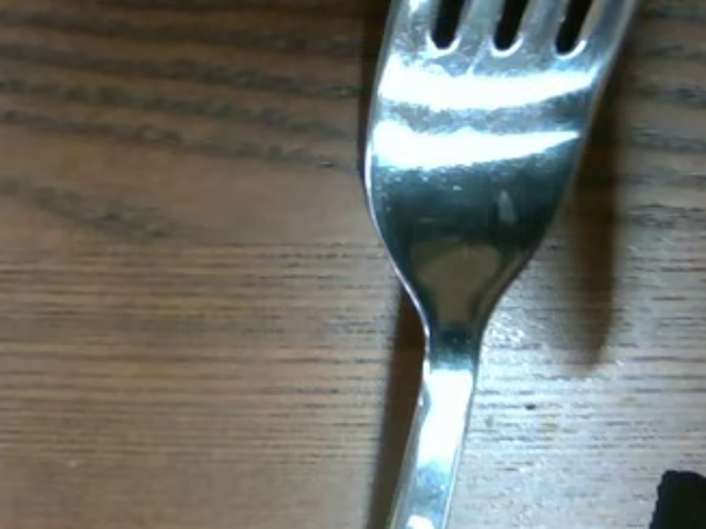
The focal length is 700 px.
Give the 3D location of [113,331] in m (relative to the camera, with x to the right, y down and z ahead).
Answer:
(-0.036, 0.010, 0.103)

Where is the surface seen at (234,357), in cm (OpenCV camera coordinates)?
(-1.8, 1.4, 10.6)

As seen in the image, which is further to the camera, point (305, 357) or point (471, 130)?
point (305, 357)

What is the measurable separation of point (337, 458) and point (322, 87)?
6.5cm

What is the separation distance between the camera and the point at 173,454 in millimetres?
118

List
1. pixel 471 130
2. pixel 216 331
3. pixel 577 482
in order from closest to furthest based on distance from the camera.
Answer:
pixel 471 130, pixel 216 331, pixel 577 482

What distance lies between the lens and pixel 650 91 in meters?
0.086

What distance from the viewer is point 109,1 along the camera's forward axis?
0.077 m

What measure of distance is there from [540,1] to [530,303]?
44 millimetres

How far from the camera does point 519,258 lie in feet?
0.304

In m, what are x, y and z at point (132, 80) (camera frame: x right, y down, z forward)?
(-0.026, -0.022, 0.082)

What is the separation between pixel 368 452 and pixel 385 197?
0.050 m

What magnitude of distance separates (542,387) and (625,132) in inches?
1.68

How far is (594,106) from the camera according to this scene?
83mm

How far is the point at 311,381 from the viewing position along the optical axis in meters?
0.110

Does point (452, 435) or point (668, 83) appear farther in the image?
point (452, 435)

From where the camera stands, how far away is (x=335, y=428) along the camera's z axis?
0.116 metres

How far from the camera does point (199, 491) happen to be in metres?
0.123

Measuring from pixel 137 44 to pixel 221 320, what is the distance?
41mm

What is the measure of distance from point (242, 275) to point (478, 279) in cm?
3.2

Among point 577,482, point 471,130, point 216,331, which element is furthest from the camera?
point 577,482

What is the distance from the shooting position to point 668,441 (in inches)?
4.71
